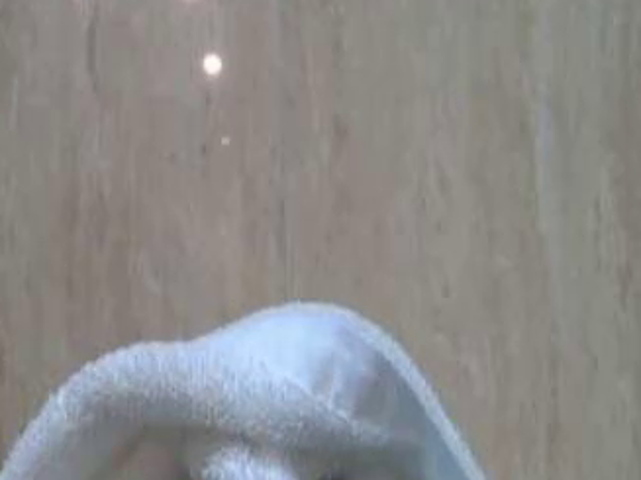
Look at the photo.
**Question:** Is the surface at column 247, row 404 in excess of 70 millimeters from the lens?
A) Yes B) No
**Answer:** A

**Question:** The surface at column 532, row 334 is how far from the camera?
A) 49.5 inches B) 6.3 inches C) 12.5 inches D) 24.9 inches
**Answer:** C

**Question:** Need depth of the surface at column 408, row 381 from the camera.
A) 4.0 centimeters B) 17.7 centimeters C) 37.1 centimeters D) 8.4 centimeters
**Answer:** B

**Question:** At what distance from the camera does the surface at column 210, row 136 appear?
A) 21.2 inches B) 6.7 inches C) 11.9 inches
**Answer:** C

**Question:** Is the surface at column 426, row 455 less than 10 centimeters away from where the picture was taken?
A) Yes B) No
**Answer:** B

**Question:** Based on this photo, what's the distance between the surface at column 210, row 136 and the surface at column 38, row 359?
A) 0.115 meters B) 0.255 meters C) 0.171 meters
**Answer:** A

